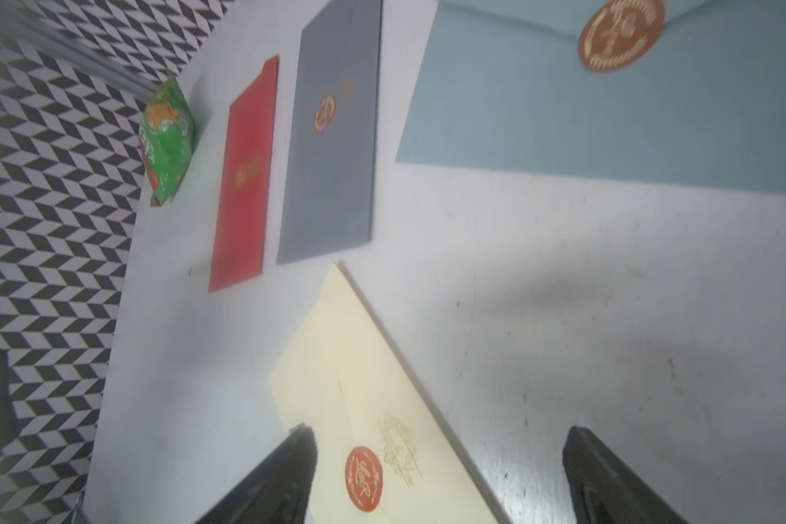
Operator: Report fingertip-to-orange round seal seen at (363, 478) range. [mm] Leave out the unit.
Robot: 89
